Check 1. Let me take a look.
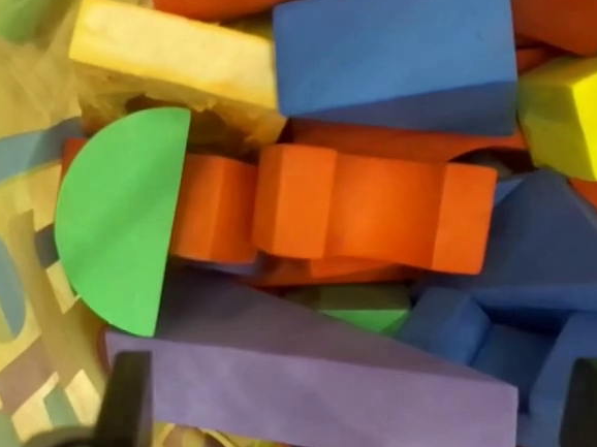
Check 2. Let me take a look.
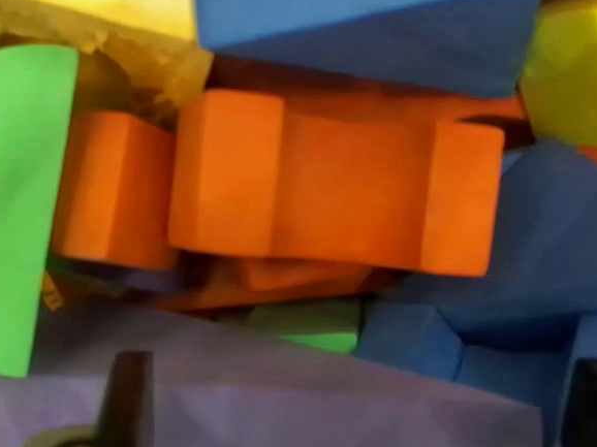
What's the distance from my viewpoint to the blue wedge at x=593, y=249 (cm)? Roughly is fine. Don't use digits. Nineteen centimetres
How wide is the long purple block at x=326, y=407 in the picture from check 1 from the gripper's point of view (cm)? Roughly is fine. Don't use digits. Five centimetres
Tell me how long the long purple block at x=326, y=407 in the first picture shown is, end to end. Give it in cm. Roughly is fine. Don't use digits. Fifteen centimetres
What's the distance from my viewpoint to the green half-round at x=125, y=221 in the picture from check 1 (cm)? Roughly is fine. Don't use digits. Twenty-six centimetres
